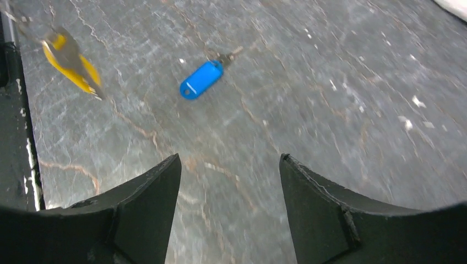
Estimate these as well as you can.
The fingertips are 2.5 in off the work surface.
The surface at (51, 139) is 0.0 in above the work surface.
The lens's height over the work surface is 8.3 in.
